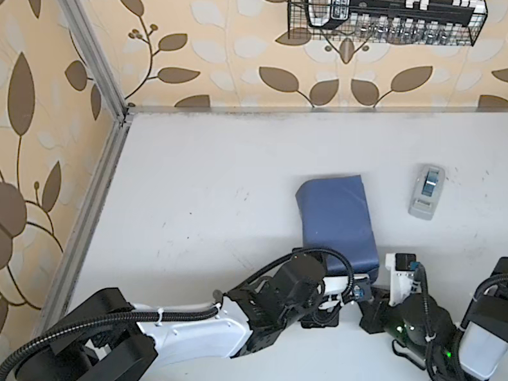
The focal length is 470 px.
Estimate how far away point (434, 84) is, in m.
1.20
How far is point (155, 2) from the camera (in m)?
1.03
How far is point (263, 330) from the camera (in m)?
0.63
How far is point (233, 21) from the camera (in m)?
1.06
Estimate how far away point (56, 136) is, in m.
1.00
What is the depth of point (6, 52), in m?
0.84
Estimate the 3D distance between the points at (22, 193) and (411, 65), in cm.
88.0
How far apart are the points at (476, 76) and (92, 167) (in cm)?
98.0
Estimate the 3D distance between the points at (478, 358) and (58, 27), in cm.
102.1
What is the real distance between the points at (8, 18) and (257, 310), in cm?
68.2
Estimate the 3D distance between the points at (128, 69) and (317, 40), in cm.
47.8
